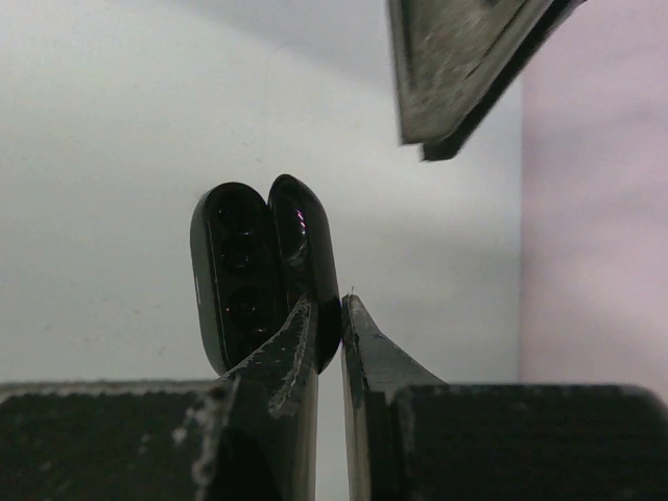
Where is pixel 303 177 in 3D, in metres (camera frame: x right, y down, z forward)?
(-0.031, -0.073, 0.455)

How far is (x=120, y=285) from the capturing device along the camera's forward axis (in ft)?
1.17

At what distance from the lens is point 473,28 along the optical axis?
0.11 m

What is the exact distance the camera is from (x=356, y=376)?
0.08m

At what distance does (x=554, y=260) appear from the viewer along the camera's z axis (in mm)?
591

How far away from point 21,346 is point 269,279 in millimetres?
271

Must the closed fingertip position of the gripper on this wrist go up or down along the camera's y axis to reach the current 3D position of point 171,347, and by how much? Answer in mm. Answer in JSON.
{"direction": "down", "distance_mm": 62}

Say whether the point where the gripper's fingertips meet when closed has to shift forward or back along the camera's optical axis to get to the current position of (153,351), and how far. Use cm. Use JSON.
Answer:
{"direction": "forward", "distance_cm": 21.3}

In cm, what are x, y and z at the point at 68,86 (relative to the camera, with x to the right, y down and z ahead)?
(-21.0, -13.0, 35.0)

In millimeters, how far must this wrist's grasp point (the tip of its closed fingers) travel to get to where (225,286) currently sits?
35

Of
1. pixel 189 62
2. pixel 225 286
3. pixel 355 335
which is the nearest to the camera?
pixel 355 335

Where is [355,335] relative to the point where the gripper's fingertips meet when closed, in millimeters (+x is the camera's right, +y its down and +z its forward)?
(6, 2, -45)

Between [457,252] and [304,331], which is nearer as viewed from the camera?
[304,331]

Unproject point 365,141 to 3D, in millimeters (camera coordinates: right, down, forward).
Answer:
(35, -122, 504)

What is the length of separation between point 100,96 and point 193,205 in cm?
11.3

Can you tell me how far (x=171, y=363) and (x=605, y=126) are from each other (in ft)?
1.87

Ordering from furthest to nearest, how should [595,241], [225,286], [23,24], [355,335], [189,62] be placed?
1. [595,241]
2. [189,62]
3. [23,24]
4. [225,286]
5. [355,335]

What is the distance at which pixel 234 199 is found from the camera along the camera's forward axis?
14.8cm

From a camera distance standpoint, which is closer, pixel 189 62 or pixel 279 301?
pixel 279 301

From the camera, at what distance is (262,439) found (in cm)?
3.7

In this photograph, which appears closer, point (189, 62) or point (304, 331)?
point (304, 331)

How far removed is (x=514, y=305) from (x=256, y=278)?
54.1 centimetres

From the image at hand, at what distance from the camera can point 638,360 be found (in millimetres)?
488

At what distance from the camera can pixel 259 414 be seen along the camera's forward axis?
0.117ft

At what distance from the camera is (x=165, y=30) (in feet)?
1.30

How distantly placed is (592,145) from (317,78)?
14.30 inches

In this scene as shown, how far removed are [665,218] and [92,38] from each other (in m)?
0.59
